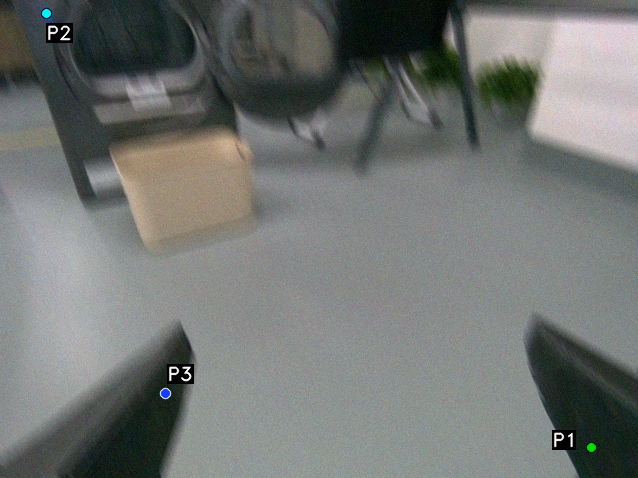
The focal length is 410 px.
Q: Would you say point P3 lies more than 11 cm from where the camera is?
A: no
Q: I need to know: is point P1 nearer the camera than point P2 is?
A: yes
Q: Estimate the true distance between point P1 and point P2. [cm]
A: roughly 147 cm
